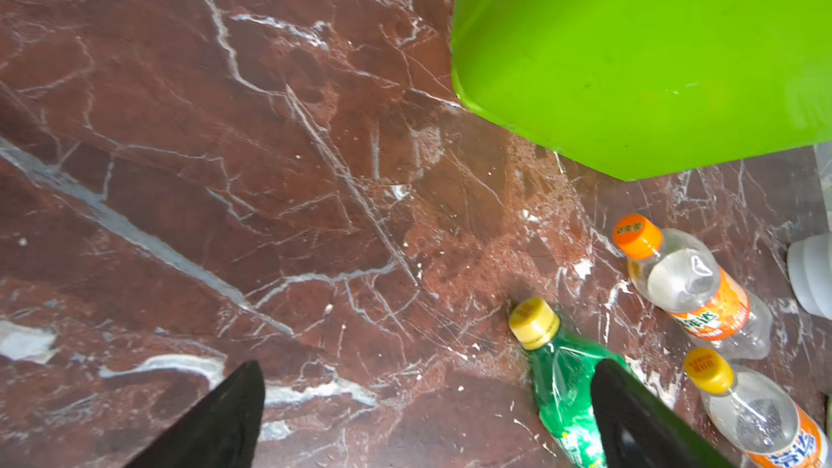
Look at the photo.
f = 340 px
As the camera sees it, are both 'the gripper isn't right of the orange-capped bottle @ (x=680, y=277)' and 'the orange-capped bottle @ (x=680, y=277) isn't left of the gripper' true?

Yes.

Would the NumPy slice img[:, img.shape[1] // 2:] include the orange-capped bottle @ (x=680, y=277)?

Yes.

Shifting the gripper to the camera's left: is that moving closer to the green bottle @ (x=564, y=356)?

No.

